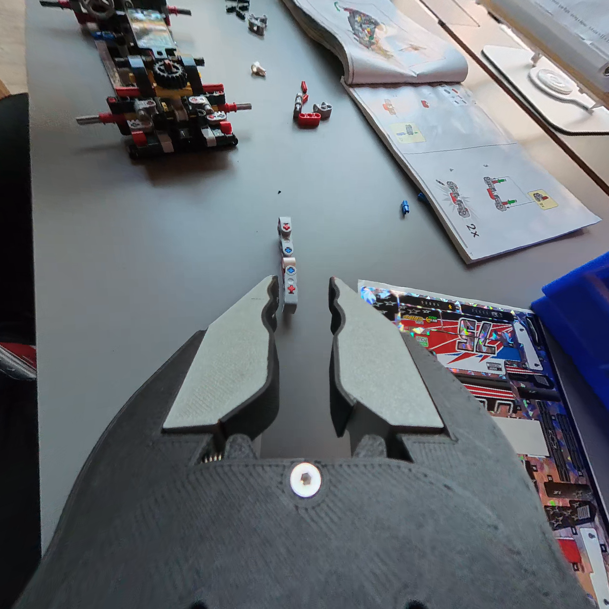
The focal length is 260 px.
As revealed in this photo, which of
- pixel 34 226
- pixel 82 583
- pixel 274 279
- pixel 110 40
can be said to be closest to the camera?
pixel 82 583

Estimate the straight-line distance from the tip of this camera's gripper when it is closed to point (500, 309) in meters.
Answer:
0.173

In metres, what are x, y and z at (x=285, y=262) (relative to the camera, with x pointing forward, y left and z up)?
(0.172, 0.012, 0.028)

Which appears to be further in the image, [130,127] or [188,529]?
[130,127]

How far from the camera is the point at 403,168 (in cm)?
26.4

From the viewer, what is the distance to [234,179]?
215 mm

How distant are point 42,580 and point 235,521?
0.102 ft

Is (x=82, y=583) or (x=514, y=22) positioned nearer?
(x=82, y=583)

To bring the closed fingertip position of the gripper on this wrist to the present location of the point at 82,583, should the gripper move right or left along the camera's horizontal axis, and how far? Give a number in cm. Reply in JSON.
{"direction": "left", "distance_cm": 3.3}

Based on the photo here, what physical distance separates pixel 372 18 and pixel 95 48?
37.2 centimetres

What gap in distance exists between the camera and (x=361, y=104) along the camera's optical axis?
288 millimetres

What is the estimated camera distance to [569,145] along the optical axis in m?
0.355

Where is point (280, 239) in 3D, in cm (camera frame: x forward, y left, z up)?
(19.1, 1.8, 4.8)

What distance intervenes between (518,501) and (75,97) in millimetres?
362

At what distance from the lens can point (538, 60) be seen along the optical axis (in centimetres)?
44.1

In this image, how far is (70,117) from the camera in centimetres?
20.8

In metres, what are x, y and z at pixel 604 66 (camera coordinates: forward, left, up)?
(0.285, -0.335, 0.266)

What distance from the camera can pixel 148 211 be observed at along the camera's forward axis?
0.186 m

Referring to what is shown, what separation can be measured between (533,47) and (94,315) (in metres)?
0.575

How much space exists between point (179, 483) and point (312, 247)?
174 mm

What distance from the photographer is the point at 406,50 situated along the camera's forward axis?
1.139 ft

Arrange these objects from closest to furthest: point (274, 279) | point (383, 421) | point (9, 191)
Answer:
point (383, 421) < point (274, 279) < point (9, 191)

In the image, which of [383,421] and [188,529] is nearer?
[188,529]

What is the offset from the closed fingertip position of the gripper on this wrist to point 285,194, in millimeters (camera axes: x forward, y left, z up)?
(66, 16, 80)

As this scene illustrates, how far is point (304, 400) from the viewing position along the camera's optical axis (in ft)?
0.503

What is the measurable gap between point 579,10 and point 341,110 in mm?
313

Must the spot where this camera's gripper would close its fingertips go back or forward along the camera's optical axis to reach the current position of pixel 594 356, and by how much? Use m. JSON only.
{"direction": "forward", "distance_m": 0.021}
